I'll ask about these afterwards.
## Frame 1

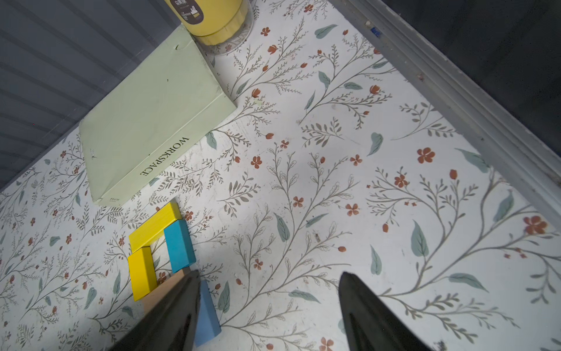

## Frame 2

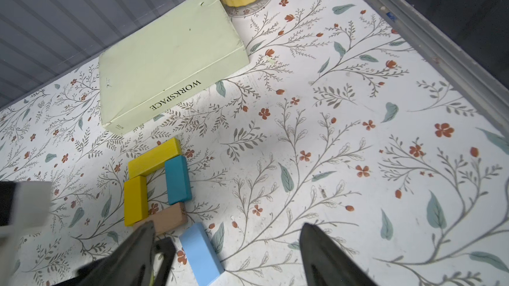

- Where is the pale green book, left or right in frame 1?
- Left
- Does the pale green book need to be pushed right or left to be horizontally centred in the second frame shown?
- Right
